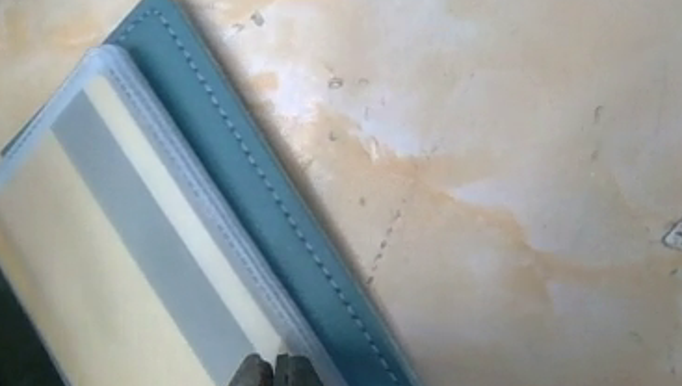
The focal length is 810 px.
Operator: Which sits in front relative to the camera, pixel [614, 212] or pixel [242, 271]? Answer in JSON.
Robot: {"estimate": "pixel [614, 212]"}
Operator: Estimate the distance from the camera to pixel [647, 368]. Use millimetres. Answer in JSON.
Robot: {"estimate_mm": 130}
Operator: Camera-to-pixel [489, 314] range in millimetres? Answer in JSON.
Robot: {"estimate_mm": 142}
Operator: If I'm looking through this camera, how far away is pixel [458, 30] in millimetres? Answer in JSON.
Robot: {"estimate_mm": 145}
Operator: Where along the depth axis is pixel [498, 234], counting from the camera in millimetres? Answer in JSON.
Robot: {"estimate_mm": 141}
Operator: How far away from the viewer does pixel [502, 93] sit in millimetres? Answer in JSON.
Robot: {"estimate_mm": 141}
Operator: Judging from the image, how far is pixel [242, 271] from pixel [502, 93] in millimetres? Answer in JSON.
Robot: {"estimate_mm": 59}
Operator: Estimate the distance that separates pixel [498, 234] and pixel [614, 212]. Use millimetres. Answer in JSON.
Robot: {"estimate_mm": 19}
